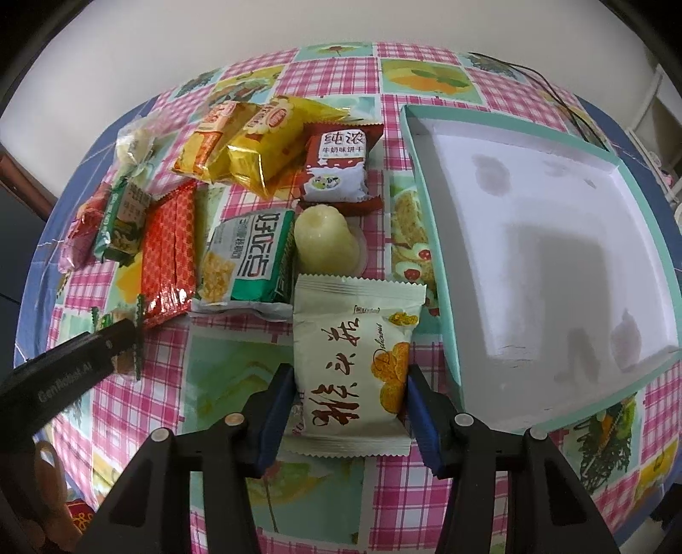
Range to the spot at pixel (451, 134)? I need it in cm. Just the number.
18.0

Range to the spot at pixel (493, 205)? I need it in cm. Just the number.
15.7

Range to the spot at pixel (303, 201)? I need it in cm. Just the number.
14.8

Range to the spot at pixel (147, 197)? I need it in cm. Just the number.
18.1

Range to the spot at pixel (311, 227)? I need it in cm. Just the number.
12.4

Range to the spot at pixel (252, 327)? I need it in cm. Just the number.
14.8

